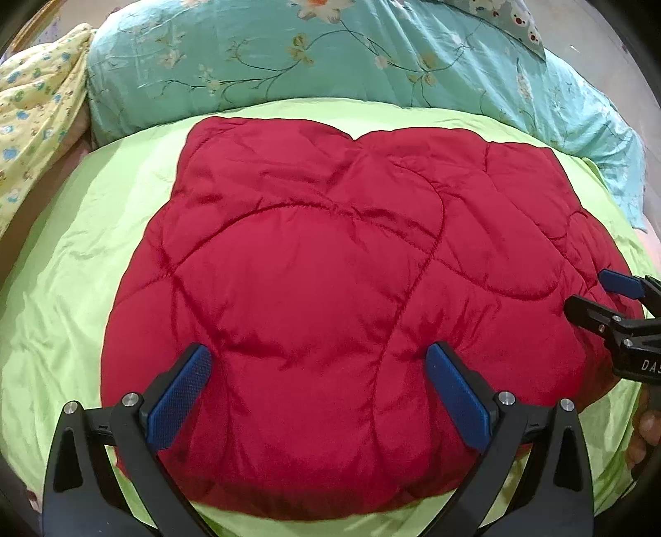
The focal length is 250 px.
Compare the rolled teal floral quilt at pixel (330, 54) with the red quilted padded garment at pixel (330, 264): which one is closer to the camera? The red quilted padded garment
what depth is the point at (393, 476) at About 73 millimetres
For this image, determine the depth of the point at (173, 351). About 99 millimetres
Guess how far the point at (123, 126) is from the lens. About 404 millimetres
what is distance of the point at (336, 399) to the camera About 87 millimetres
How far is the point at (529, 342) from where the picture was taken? About 90 millimetres
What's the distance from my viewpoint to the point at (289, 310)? About 106 millimetres
